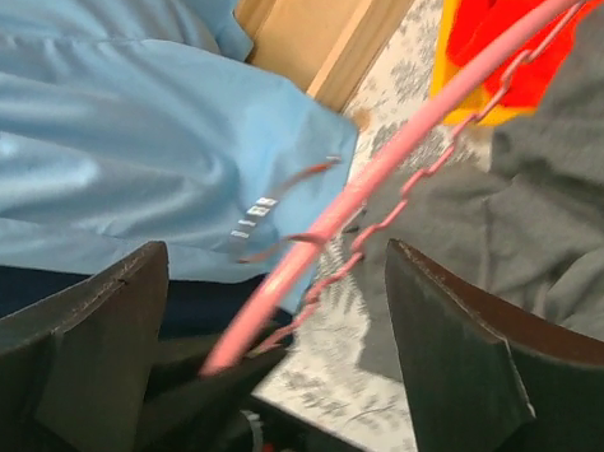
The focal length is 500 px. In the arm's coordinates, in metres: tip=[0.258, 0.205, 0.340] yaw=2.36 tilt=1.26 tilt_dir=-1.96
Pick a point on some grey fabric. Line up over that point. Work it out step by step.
Grey fabric: pixel (570, 232)
Going straight down, the gripper lands at: (590, 270)
Error right in the image ≈ -0.009 m
Error up in the image ≈ 0.025 m
Image right, in the arm's axes = (cos(yaw), sin(yaw)) = (cos(2.36), sin(2.36)) = (-0.710, 0.704)
Image up, in the arm's axes = (-sin(yaw), cos(yaw)) = (-0.704, -0.710)
Move = error right × image right + error up × image up = -0.009 × (-0.710, 0.704) + 0.025 × (-0.704, -0.710) = (-0.011, -0.024) m
Goal = tip + move = (0.258, 0.205) + (-0.011, -0.024) = (0.247, 0.181) m
Distance to move = √((-0.011)² + (-0.024)²) = 0.026 m
Lined up already (within 0.02 m)? 0.026 ≥ 0.02, so no
